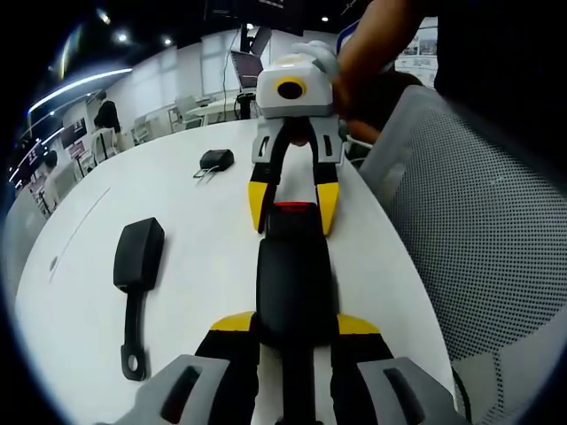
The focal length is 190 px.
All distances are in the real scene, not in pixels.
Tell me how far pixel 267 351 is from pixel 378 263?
0.12 m

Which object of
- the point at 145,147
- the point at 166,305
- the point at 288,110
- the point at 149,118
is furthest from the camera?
the point at 149,118

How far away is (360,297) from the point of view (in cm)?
13.2

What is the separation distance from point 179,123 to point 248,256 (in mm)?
4786

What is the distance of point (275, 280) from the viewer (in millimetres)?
112

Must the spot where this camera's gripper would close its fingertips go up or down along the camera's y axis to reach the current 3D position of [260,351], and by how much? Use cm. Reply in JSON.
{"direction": "down", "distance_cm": 2.3}

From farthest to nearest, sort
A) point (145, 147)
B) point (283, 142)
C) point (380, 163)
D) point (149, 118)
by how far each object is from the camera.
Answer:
point (149, 118) → point (145, 147) → point (380, 163) → point (283, 142)

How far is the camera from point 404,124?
20.8cm

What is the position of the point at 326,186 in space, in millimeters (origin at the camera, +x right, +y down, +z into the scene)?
(32, -38, 171)

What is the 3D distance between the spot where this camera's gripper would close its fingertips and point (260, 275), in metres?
0.04

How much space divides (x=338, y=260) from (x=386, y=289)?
0.05 metres

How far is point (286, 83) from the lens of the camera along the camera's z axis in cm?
13.9

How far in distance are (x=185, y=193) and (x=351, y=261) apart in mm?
239

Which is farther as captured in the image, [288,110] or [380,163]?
[380,163]

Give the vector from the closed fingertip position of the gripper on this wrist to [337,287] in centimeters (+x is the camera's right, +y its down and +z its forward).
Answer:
(3.2, -1.1, 2.4)

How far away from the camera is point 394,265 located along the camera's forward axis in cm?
15.2

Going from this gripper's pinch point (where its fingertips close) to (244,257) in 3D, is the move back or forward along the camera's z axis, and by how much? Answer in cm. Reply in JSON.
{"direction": "forward", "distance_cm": 4.5}

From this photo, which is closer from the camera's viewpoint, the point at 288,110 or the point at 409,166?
the point at 288,110

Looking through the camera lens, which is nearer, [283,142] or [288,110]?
[288,110]

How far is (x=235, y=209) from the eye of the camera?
21.0 centimetres

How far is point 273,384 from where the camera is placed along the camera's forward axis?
8.5 centimetres

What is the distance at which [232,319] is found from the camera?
3.60 inches

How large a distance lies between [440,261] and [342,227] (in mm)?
115

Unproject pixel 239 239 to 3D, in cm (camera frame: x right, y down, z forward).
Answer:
(-5.1, 1.2, 17.6)

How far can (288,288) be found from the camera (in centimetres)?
10.8

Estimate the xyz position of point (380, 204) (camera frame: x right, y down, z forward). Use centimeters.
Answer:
(13.1, -3.4, 25.6)

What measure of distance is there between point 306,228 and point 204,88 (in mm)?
4565
